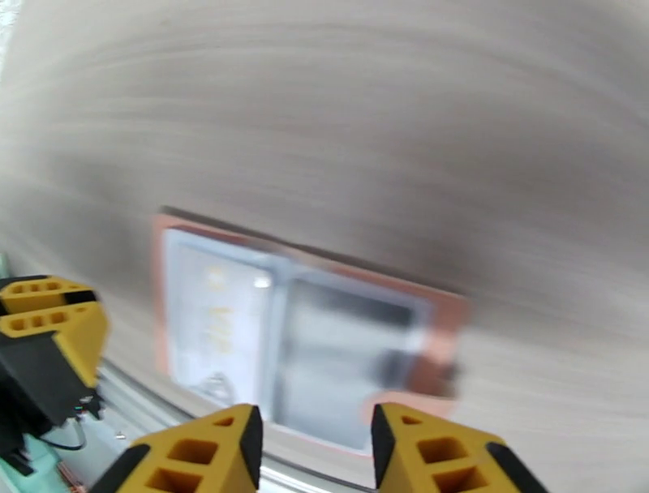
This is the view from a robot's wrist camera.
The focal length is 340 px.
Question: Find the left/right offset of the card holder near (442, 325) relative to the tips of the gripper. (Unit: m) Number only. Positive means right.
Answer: 0.048

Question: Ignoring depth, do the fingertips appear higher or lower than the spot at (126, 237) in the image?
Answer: lower

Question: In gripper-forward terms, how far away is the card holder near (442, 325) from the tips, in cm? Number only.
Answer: 4.8

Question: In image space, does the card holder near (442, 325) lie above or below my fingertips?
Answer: above

